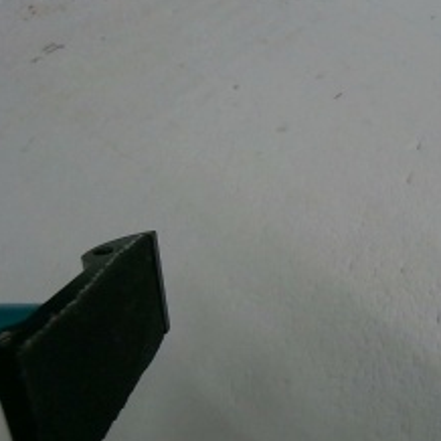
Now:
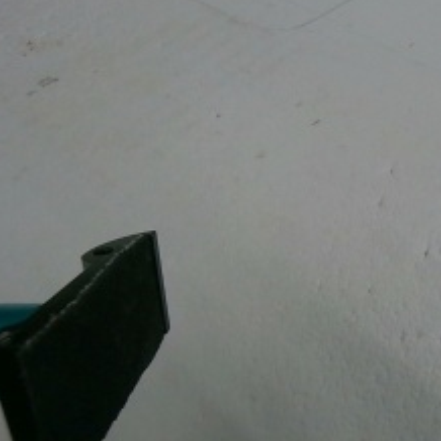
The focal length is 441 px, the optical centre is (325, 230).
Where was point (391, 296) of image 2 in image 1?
[424, 276]
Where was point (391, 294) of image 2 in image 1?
[424, 274]
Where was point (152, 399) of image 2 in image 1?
[181, 382]
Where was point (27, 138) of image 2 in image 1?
[34, 107]
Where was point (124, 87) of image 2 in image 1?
[135, 56]
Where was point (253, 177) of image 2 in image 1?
[276, 151]
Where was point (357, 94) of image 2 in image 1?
[379, 67]
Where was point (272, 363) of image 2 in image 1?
[304, 344]
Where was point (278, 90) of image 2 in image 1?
[297, 61]
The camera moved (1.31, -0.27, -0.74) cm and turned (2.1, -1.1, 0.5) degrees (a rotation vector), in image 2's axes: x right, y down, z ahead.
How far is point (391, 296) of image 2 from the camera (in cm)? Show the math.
Same point in image 1: (424, 276)
Lens distortion: small
Corrected for the turn = (424, 276) rotated by (-2.1, 1.1, -0.5) degrees = (434, 292)
Parallax in x = 434 - 391 = 43 px
Pixels from centre = 434 - 325 = 109 px
Depth = (focal length * move right - pixels from centre * move ahead) / parallax = (441 * 1.31 - 109 * (-0.74)) / 43 = (577.71 - (-80.66)) / 43 = 658.37 / 43 = 15.3 cm
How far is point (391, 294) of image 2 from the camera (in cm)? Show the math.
Same point in image 1: (424, 274)
Lens distortion: small
Corrected for the turn = (424, 274) rotated by (-2.1, 1.1, -0.5) degrees = (434, 290)
Parallax in x = 434 - 391 = 43 px
Pixels from centre = 434 - 325 = 109 px
Depth = (focal length * move right - pixels from centre * move ahead) / parallax = (441 * 1.31 - 109 * (-0.74)) / 43 = (577.71 - (-80.66)) / 43 = 658.37 / 43 = 15.3 cm
